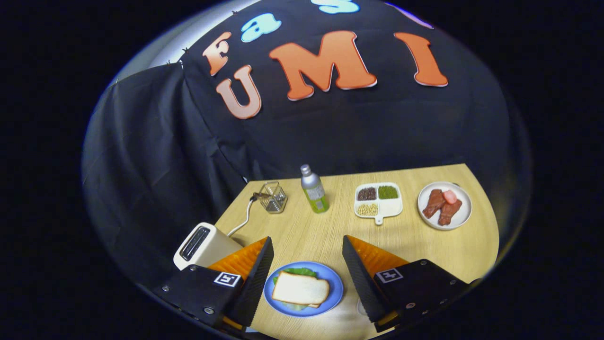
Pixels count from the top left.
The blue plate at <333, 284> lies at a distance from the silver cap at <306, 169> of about 37.8 cm.
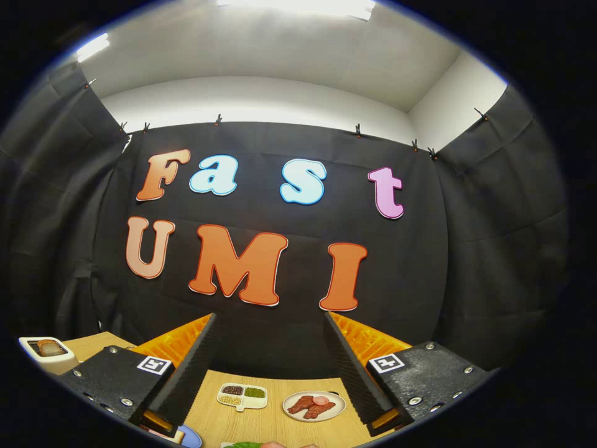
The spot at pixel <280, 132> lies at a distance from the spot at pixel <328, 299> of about 99.1 cm.
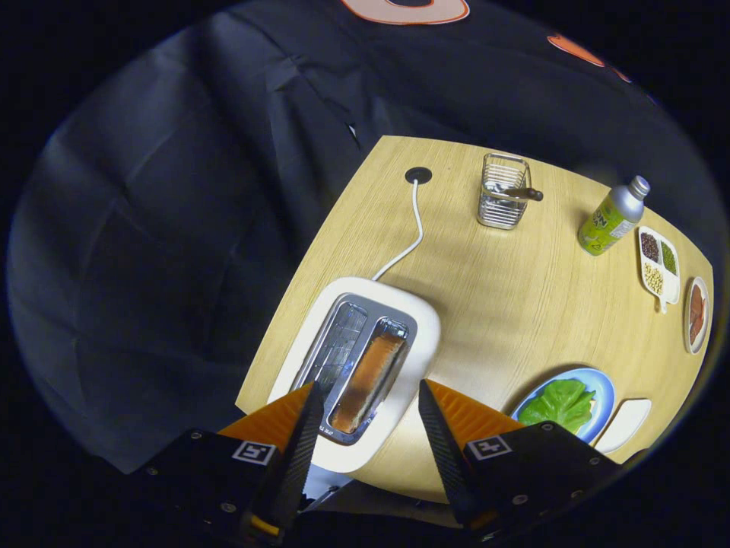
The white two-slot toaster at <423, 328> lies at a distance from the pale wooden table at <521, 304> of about 22.5 cm.
